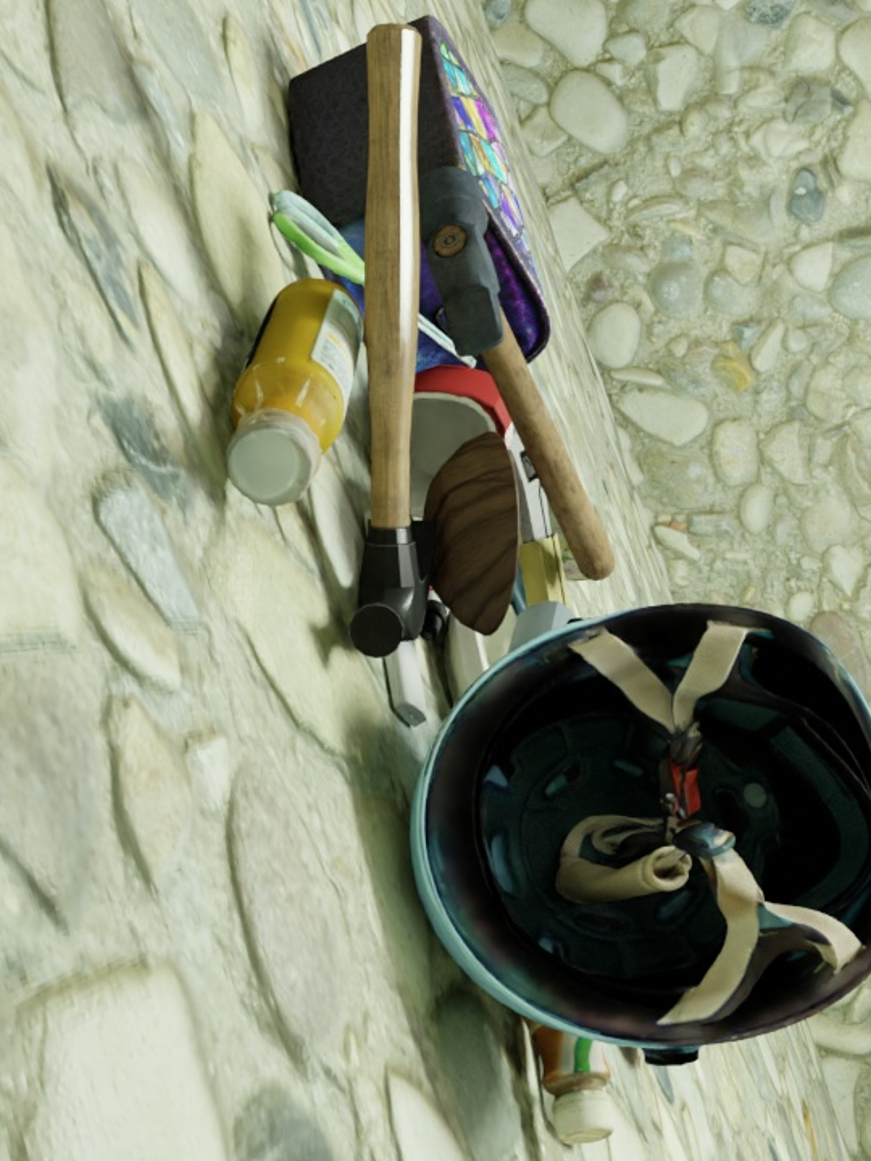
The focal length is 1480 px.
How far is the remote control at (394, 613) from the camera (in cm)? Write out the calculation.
Opposite edges: (406, 526), (406, 726)
Actual size parallel to the image plane ≈ 11.5 cm
Apparent size = 726 - 526 = 200 px
Depth = focal length × actual size / apparent size = 1480 × 11.5 / 200 = 85.1 cm
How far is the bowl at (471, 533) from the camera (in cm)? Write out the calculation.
Opposite edges: (480, 434), (480, 635)
Actual size parallel to the image plane ≈ 11.7 cm
Apparent size = 635 - 434 = 201 px
Depth = focal length × actual size / apparent size = 1480 × 11.7 / 201 = 86.1 cm
